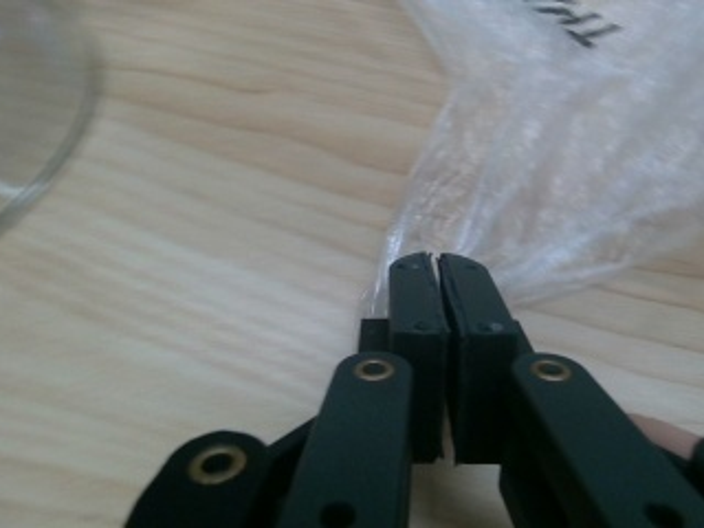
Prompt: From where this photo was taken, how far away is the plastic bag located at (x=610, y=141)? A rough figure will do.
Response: Roughly 14 centimetres

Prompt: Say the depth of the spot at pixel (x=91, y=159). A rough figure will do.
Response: Roughly 15 centimetres

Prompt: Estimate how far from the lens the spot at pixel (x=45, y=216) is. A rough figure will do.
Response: Roughly 14 centimetres

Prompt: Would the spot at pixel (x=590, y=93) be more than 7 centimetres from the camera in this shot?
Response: Yes

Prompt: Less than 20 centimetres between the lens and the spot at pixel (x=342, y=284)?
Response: Yes

